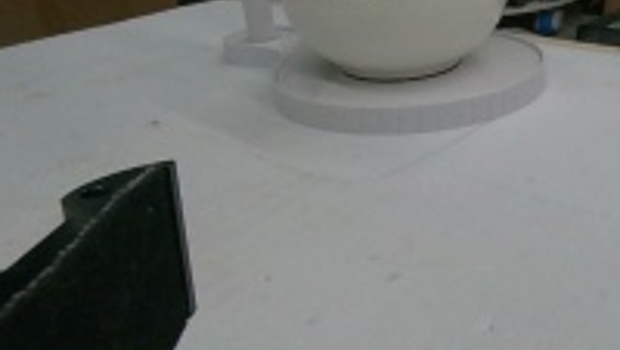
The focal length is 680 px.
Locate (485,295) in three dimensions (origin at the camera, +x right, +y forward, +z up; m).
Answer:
(0.057, 0.216, -0.040)

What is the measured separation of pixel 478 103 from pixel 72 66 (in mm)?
347

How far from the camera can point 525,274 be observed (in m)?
0.22

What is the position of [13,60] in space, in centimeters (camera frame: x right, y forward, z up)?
(-23.9, 60.5, 9.5)

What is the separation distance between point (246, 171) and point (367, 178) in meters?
0.06

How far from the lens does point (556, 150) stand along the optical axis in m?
0.31

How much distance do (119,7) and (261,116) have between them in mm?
1881

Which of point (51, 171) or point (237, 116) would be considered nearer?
point (51, 171)

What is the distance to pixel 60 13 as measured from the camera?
2077 mm

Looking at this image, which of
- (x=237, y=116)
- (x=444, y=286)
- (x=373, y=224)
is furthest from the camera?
(x=237, y=116)

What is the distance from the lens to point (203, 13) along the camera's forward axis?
2.319 ft

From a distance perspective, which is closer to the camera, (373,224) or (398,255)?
(398,255)

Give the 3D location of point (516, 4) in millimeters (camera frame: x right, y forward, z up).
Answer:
(907, 2853, 754)

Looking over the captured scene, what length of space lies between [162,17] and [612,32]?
1.21 metres

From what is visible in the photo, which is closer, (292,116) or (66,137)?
(292,116)

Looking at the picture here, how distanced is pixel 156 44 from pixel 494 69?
31.9 centimetres

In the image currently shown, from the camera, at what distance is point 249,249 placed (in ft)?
0.88

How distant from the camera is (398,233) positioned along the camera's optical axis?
0.26 m

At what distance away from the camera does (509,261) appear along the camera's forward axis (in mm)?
230

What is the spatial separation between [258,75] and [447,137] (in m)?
0.18

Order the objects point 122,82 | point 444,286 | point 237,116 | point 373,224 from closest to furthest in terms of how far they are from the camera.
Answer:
point 444,286
point 373,224
point 237,116
point 122,82

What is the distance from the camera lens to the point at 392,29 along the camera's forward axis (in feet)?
1.15

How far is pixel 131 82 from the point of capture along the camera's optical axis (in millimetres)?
504
